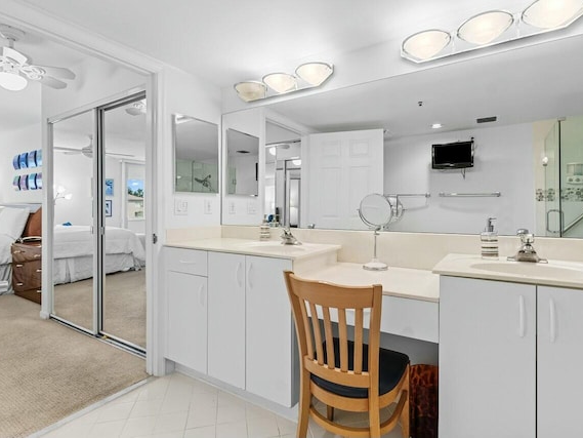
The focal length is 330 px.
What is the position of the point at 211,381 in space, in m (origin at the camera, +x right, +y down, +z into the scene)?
(-0.52, 1.05, 2.14)

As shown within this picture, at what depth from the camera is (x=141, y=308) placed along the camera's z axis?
356 cm

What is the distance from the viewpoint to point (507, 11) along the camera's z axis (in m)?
1.53

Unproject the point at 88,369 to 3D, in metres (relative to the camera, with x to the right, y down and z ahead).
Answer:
(-1.42, 1.06, 2.34)

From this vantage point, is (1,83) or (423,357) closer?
(423,357)

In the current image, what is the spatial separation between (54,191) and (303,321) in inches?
124

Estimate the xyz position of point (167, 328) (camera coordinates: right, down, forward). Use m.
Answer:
(-0.85, 0.76, 2.28)

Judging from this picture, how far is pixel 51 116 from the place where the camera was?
3.29m

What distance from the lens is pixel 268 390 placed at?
5.73ft

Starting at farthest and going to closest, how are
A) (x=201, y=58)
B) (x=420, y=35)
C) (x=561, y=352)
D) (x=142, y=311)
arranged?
(x=142, y=311)
(x=201, y=58)
(x=420, y=35)
(x=561, y=352)

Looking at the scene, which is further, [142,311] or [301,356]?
[142,311]

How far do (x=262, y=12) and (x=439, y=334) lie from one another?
69.5 inches

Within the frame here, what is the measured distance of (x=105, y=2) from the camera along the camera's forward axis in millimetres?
1666

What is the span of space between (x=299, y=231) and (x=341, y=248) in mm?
358

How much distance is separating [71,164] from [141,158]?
1.48 metres

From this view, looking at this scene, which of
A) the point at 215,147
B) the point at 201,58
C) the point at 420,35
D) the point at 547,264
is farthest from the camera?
the point at 215,147

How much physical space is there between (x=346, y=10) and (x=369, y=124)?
2.13 feet

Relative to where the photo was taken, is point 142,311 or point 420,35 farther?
point 142,311

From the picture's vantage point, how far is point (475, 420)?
118cm

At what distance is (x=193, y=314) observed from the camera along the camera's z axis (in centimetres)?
212

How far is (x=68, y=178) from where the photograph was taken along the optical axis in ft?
13.3

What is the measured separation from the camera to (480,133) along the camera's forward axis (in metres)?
1.71

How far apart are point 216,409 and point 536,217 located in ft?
6.55
